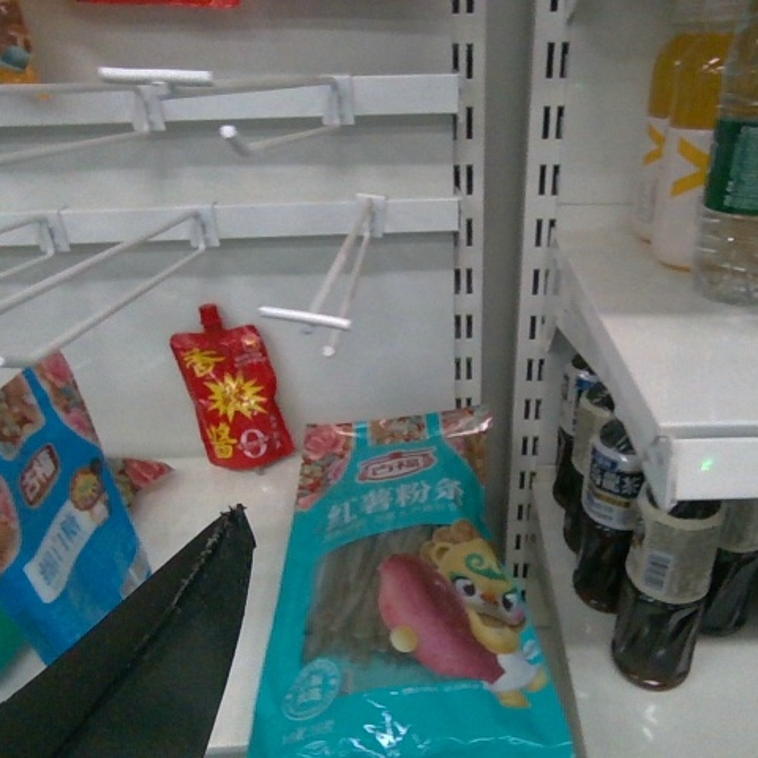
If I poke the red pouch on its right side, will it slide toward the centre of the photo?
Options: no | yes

no

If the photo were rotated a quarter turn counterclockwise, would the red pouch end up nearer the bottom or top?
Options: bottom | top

bottom

